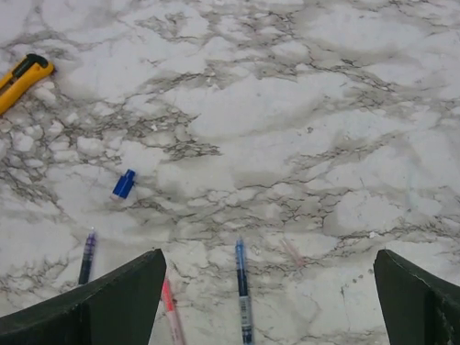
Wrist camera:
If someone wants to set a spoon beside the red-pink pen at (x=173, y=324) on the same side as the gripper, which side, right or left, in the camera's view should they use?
right
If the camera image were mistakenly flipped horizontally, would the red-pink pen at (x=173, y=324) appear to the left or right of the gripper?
right
